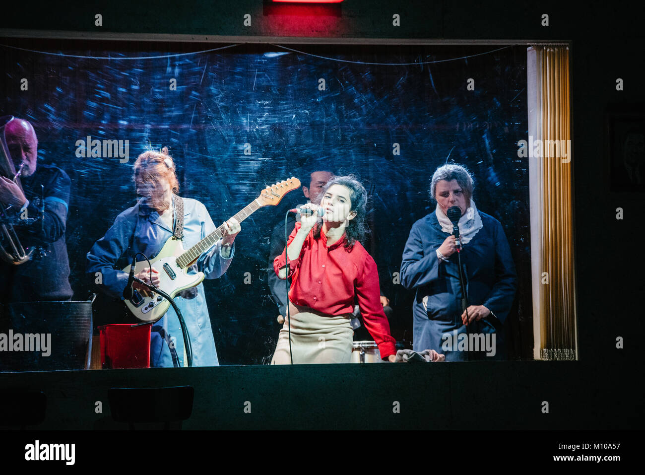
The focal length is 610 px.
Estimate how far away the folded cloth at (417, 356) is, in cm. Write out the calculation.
Edges: (394, 356), (444, 355)
Physical size ≈ 37.6 cm
Size in pixels = √((444 − 394)² + (356 − 355)²) = 50 px
Depth = focal length × physical size / size in pixels = 610 × 37.6 / 50 = 458.7 cm
